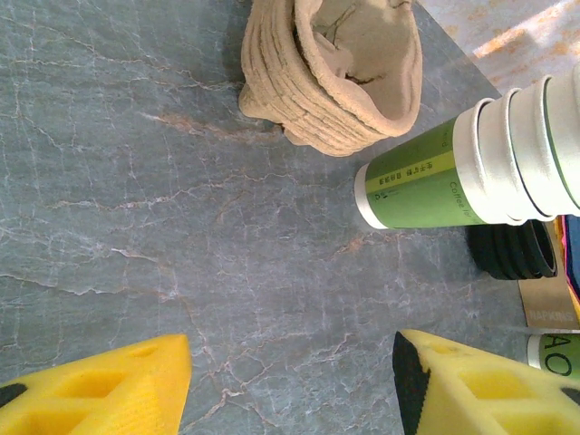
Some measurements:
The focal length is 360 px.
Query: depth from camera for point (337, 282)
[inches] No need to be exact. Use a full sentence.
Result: The estimated depth of point (337, 282) from the camera is 11 inches.
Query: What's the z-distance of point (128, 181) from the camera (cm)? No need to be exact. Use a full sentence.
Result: Relative to the camera, point (128, 181) sits at a depth of 19 centimeters.
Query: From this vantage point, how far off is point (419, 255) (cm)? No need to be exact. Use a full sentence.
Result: Seen from the camera, point (419, 255) lies at a depth of 35 centimeters.
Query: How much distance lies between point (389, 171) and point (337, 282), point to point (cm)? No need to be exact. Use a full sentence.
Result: The direct distance between point (389, 171) and point (337, 282) works out to 9 centimeters.
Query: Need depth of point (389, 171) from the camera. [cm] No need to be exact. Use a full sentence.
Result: The distance between the lens and point (389, 171) is 27 centimeters.
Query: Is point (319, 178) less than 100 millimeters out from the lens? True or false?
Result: false
